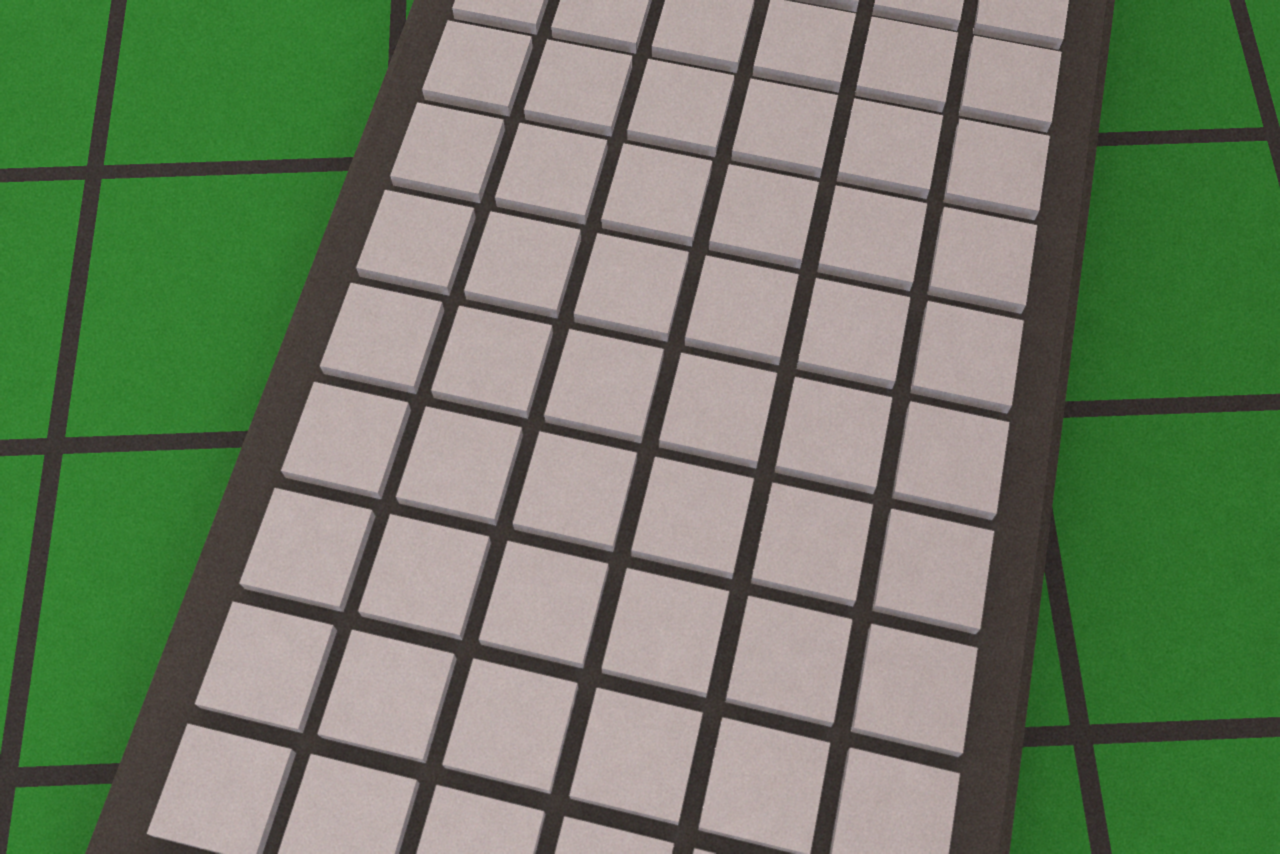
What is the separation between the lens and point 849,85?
0.819 feet

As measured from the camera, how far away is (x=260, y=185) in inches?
10.13

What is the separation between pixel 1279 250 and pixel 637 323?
0.401 ft

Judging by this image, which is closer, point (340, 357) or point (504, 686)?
point (504, 686)

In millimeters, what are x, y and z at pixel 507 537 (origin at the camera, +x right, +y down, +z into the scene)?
(-21, 17, 214)

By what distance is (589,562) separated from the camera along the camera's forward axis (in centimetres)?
21.0

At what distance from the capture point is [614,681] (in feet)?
0.673

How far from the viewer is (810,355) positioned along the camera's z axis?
0.224m

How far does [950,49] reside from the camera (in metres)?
0.249

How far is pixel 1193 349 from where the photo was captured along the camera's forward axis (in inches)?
9.59

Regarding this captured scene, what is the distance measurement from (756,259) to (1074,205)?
5.7 centimetres

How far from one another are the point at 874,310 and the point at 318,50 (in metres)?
0.124

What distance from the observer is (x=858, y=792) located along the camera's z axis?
0.196m

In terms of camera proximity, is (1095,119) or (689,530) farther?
(1095,119)

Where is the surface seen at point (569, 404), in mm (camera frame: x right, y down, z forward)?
(-11, -4, 220)

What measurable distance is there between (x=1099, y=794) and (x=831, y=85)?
130 millimetres

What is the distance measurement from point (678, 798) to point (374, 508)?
66 millimetres

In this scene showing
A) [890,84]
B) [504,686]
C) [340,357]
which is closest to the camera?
[504,686]

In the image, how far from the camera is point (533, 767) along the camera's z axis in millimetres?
197

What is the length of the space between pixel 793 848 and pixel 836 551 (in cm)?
4.5

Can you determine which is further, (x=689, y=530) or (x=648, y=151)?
(x=648, y=151)

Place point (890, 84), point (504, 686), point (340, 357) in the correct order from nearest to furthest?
point (504, 686) → point (340, 357) → point (890, 84)

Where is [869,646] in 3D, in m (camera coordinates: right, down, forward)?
(0.034, 0.033, 0.204)
